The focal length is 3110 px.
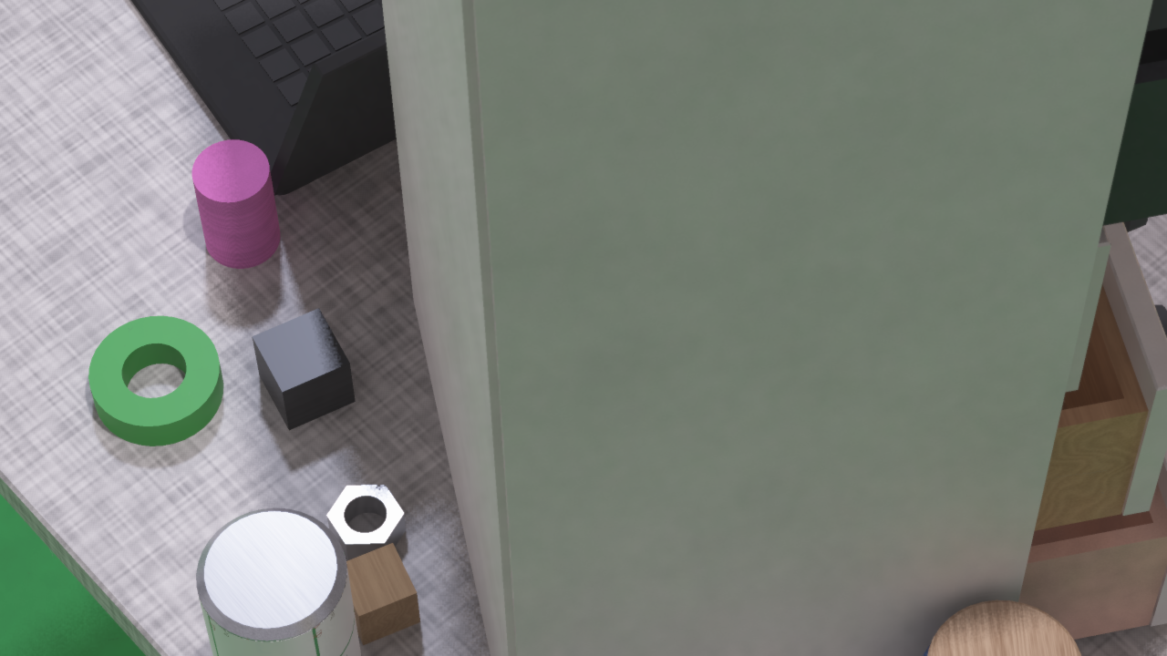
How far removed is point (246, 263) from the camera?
1.588m

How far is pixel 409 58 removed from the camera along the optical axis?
1.260m

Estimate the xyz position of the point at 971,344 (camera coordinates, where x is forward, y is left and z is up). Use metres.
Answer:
(1.189, -0.148, -0.006)

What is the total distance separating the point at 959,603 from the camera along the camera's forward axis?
1.372 m

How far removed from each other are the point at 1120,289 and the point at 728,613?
216 millimetres

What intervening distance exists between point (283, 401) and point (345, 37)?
236 mm

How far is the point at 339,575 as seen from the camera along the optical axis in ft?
4.452

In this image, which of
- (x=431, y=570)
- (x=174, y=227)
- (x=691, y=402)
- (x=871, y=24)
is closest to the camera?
(x=871, y=24)

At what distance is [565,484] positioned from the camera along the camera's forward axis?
121.3 centimetres

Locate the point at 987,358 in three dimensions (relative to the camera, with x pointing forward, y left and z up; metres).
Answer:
(1.200, -0.156, -0.012)

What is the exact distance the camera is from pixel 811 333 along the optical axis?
1.158 meters

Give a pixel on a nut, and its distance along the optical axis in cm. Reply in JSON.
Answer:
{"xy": [362, 504], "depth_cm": 150.5}

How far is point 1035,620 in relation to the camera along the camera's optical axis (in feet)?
4.448

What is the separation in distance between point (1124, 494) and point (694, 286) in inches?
12.49

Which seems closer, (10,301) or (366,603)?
(366,603)

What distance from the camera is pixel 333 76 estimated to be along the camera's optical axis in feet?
4.661

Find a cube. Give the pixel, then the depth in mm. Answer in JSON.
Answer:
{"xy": [304, 369], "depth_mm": 1515}

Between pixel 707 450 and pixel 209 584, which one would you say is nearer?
pixel 707 450

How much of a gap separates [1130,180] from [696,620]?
30.2 centimetres
